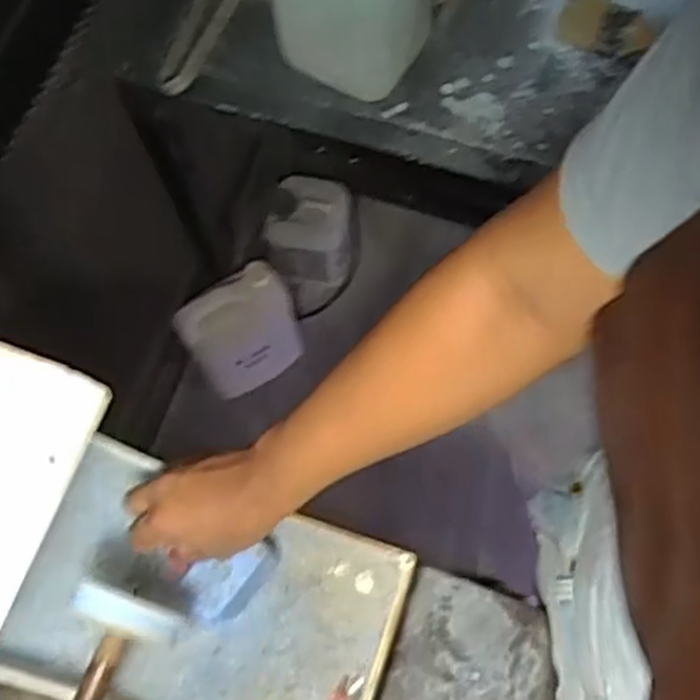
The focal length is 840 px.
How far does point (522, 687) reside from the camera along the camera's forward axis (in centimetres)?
69.1

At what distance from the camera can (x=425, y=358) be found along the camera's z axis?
50.7 centimetres

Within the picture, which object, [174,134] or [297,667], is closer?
[297,667]

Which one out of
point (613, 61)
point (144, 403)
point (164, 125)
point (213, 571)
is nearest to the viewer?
point (213, 571)

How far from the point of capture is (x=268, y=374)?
146.8 cm

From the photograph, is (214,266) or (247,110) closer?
(247,110)

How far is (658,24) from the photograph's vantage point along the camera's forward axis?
0.911 m

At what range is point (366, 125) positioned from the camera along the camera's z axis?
2.914 ft

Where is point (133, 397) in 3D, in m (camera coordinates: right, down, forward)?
(-0.414, 0.087, 1.600)

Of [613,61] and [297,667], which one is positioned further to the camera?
[613,61]

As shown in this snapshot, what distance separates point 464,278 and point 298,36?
43.8 cm

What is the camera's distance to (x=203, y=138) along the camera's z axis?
1035mm

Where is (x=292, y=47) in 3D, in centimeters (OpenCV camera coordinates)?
(-5.8, -30.2, 82.0)

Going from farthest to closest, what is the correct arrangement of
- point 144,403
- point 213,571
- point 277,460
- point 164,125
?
point 144,403 → point 164,125 → point 213,571 → point 277,460

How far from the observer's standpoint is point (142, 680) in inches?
26.97

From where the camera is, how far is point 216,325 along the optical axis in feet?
4.347

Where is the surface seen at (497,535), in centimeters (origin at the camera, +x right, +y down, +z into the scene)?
(23.5, 29.4, 136.9)

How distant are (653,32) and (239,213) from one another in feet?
2.325

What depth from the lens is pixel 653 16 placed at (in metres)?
0.912

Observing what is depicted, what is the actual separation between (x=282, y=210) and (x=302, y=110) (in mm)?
516

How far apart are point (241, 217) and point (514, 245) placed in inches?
38.90

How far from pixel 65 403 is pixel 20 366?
0.031 m

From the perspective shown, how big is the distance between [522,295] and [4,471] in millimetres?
293
